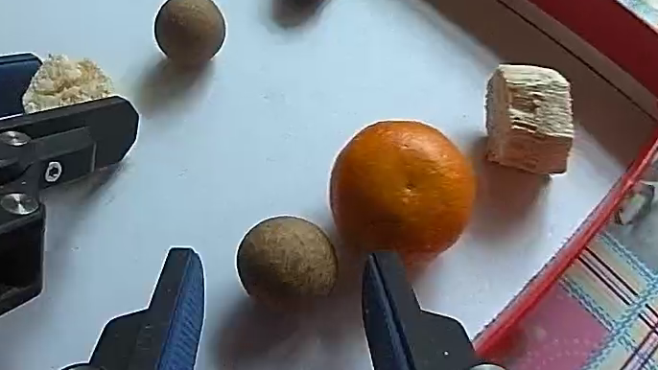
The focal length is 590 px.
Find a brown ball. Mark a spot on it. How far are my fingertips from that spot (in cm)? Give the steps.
Where the fingertips would meet: at (278, 283), depth ≈ 12.9 cm
Brown ball: at (287, 262), depth ≈ 12.4 cm
Forward = object depth − fingertip depth = 12.4 − 12.9 = -0.5 cm
Right of the fingertips ≈ 0.2 cm
Down from the fingertips ≈ -0.6 cm
Distance = √(forward² + right² + down²) = √((-0.5)² + 0.2² + (-0.6)²) = 0.8 cm
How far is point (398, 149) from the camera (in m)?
0.13
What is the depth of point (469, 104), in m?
0.17
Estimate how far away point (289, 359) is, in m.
0.13
